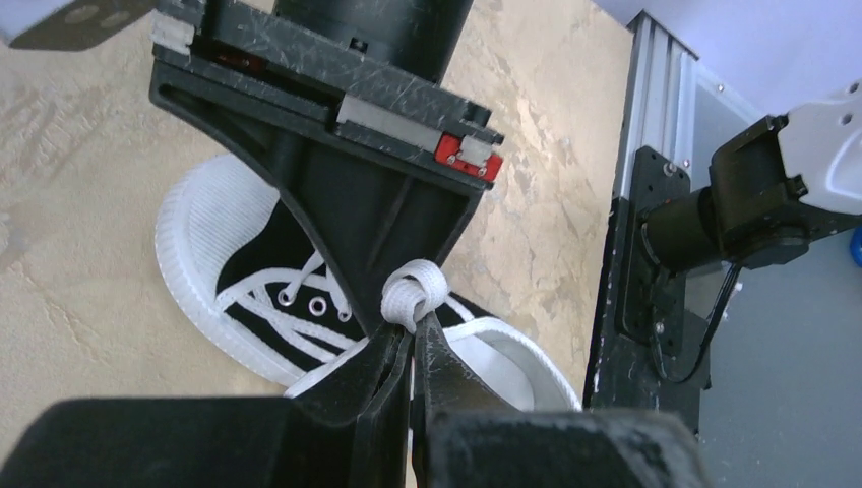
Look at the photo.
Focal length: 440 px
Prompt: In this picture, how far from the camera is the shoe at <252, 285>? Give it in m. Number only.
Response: 0.21

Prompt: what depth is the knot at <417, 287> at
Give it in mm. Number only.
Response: 128

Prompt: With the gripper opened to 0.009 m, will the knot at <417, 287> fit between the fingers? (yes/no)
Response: No.

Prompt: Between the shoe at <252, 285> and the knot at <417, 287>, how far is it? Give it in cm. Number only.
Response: 11

